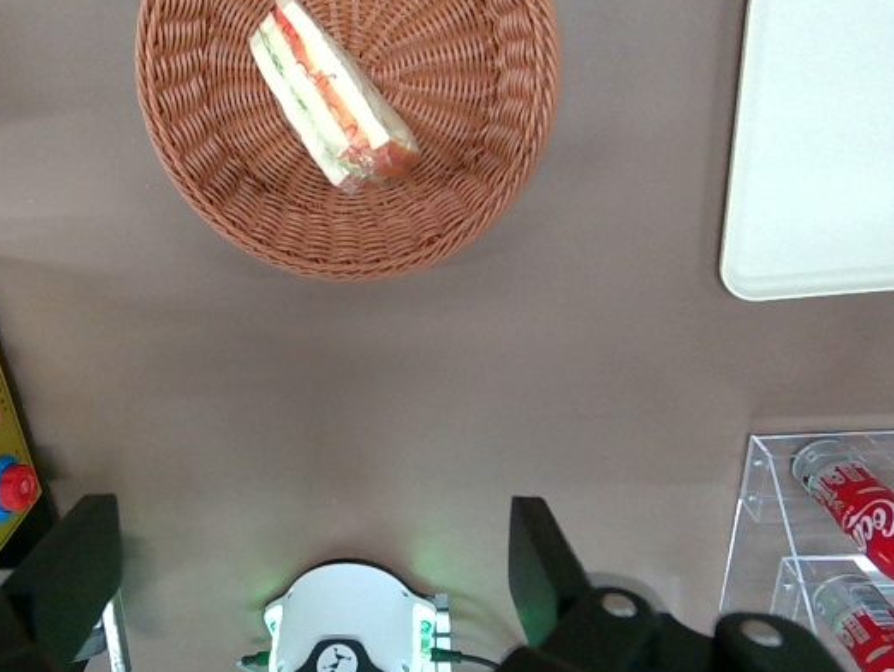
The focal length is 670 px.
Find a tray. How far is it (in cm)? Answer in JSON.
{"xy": [828, 129], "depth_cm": 50.5}
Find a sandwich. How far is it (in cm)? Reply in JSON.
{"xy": [329, 98], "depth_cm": 42.1}
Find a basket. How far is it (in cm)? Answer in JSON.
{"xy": [476, 163], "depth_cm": 50.5}
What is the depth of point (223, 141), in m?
0.521
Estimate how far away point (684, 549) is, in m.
0.680
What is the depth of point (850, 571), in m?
0.651
